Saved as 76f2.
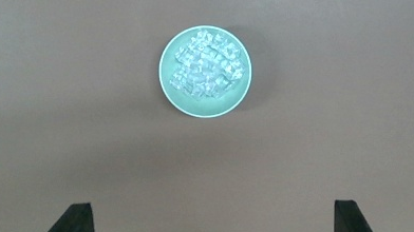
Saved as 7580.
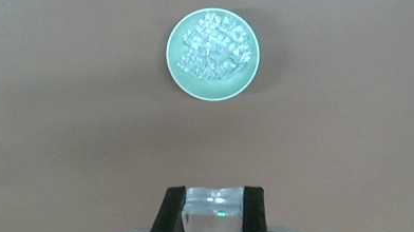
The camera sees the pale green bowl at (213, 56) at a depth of 61 cm.
